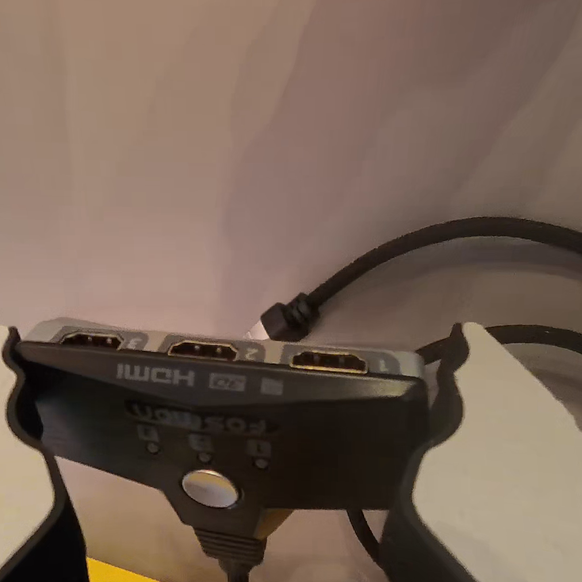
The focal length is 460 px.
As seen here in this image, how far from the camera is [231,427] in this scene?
0.093 metres

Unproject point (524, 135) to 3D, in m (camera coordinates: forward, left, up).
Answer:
(0.196, -0.085, 0.055)

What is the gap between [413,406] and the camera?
8.9 cm

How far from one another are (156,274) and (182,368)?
0.504 ft

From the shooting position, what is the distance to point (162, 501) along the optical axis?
24.7cm

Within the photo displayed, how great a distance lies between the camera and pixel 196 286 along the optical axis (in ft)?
0.759

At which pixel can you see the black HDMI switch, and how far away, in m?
(221, 413), 0.091 m

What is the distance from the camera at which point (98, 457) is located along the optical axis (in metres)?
0.105

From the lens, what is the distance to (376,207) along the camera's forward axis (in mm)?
210

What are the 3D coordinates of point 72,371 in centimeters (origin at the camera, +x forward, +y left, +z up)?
(9.5, 4.9, -1.8)

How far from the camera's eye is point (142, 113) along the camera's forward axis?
230mm

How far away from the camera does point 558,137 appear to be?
194mm
